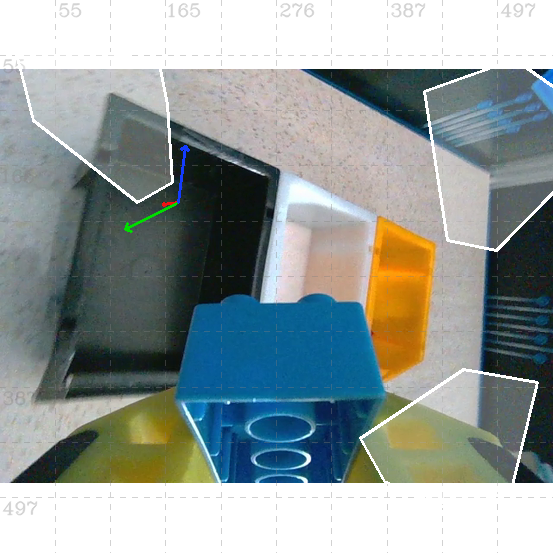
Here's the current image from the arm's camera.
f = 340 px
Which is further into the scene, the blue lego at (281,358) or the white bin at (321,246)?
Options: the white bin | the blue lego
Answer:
the white bin
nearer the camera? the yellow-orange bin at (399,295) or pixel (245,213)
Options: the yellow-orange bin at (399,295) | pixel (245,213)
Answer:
pixel (245,213)
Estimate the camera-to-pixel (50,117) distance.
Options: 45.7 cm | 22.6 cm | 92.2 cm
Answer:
22.6 cm
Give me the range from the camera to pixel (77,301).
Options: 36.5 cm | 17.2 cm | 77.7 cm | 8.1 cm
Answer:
17.2 cm
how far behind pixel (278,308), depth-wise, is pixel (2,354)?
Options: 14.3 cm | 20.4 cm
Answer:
14.3 cm
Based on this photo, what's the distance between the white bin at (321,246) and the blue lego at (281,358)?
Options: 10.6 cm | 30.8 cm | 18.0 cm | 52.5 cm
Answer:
30.8 cm
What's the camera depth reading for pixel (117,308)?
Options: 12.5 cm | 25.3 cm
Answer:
25.3 cm
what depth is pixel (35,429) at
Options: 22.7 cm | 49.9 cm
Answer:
22.7 cm
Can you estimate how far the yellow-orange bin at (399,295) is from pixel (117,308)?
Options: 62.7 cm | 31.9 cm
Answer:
31.9 cm
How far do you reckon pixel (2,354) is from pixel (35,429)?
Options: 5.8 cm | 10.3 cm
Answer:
5.8 cm
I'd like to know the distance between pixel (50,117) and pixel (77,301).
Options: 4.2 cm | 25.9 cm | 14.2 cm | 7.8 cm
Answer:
14.2 cm
